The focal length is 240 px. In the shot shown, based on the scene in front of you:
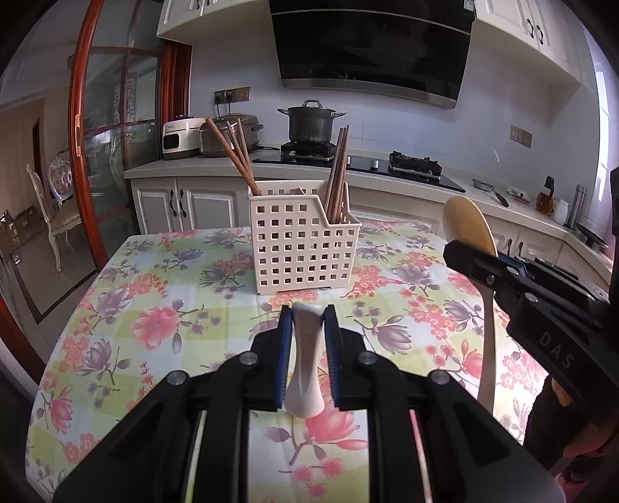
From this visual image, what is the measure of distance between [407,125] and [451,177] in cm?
36.4

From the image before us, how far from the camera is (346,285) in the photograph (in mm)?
368

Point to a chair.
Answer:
(54, 216)

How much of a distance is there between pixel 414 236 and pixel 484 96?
112.2 cm

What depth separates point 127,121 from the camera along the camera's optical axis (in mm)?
948

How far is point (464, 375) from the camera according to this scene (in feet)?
0.717

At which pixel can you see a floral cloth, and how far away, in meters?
(163, 321), 0.273 meters

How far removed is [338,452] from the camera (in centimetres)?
15.6

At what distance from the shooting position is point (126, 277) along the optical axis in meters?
0.344

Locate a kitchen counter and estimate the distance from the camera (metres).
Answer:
(387, 181), 0.684 metres

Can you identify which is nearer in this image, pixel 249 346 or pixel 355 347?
pixel 355 347

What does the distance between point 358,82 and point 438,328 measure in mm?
1139

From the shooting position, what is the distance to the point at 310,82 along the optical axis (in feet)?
3.230

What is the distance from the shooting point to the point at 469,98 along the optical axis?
0.862 m

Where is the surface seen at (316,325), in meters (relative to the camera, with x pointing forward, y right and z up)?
(0.122, 0.004, -0.037)

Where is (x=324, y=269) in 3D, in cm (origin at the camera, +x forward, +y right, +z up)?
(34.0, 2.3, -2.2)

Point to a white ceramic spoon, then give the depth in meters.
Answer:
(306, 360), 0.135 meters

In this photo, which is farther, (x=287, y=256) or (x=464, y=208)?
(x=287, y=256)

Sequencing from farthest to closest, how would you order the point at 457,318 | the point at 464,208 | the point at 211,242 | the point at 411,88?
the point at 411,88 → the point at 211,242 → the point at 457,318 → the point at 464,208

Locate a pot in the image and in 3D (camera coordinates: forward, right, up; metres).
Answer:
(312, 123), at (0.865, 0.014, 0.530)

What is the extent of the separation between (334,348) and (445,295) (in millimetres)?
351

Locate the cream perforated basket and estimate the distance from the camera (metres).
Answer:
(304,247), 0.314 metres

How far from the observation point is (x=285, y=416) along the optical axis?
18.8 centimetres
